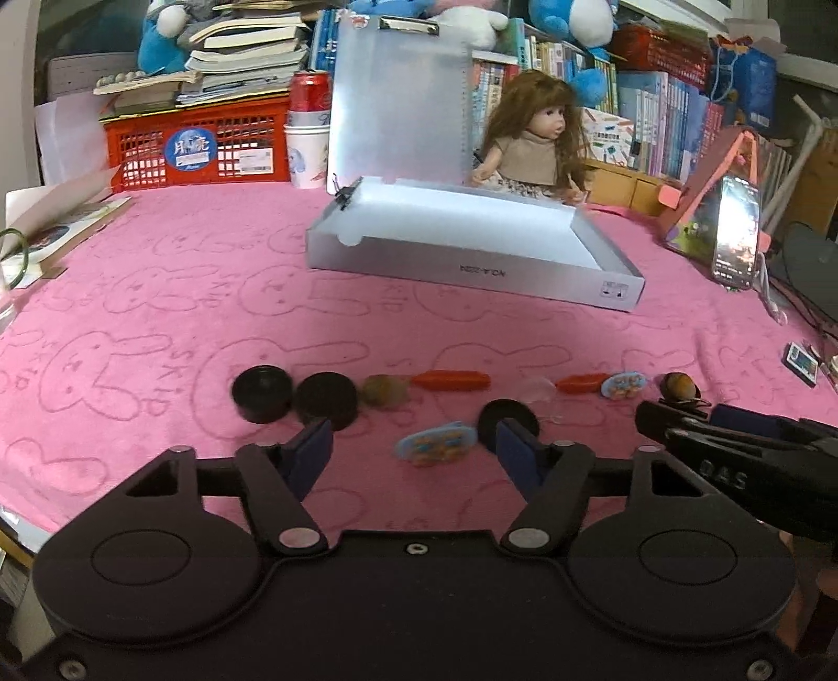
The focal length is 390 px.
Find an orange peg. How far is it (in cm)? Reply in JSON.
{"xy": [452, 381], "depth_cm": 21.9}
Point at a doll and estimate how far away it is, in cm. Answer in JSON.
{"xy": [533, 143], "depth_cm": 54.0}
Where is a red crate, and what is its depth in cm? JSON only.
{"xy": [251, 123], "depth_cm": 53.2}
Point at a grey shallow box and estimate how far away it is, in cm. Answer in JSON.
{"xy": [470, 254], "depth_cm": 30.8}
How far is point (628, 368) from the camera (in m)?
0.256
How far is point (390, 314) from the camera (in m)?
0.281
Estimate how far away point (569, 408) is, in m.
0.217
